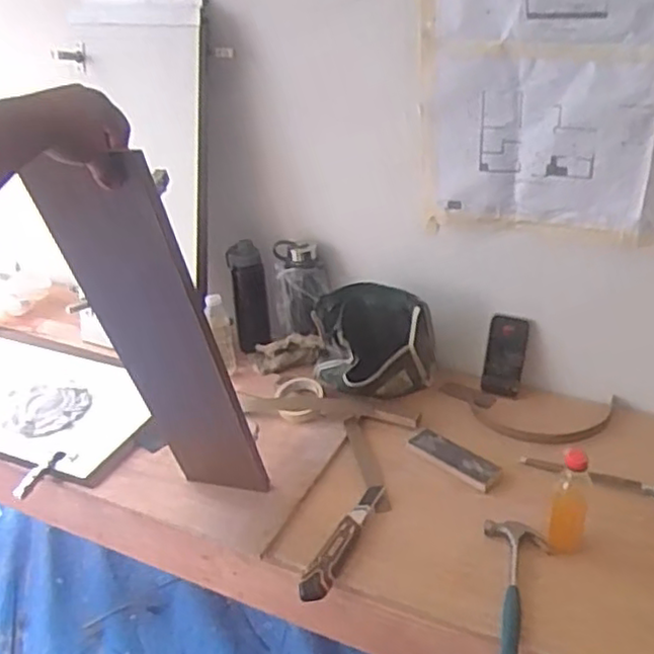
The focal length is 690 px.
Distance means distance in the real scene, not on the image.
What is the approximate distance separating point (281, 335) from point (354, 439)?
36.4 centimetres

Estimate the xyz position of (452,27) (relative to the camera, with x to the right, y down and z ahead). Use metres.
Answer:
(0.213, -0.509, 1.181)

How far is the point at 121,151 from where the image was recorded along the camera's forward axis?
726mm

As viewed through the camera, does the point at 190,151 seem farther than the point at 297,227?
No

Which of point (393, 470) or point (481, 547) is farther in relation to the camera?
point (393, 470)

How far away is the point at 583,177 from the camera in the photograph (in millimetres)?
1178

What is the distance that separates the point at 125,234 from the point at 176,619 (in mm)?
1233

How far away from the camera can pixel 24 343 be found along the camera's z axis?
1673 mm

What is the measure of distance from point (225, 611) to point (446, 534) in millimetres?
836

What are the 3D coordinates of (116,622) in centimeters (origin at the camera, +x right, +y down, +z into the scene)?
(-52.8, 74.2, 174.7)

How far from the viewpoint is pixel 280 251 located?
153.1 centimetres

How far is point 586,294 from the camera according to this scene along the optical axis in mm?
1281

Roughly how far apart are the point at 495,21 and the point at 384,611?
94.6 centimetres

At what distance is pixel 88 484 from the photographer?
124.4 centimetres

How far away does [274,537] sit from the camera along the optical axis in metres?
1.11

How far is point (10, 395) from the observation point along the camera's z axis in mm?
1452

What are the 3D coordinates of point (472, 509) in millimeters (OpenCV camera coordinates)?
(240, 302, 1149)

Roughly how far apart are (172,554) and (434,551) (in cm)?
46.2

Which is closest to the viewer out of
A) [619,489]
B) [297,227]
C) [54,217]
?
[54,217]

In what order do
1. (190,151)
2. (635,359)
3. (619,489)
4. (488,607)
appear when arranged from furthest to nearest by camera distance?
1. (190,151)
2. (635,359)
3. (619,489)
4. (488,607)

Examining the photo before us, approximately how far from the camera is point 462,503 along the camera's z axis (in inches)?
45.86

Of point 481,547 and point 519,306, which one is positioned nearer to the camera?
point 481,547

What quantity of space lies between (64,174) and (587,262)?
2.978 feet
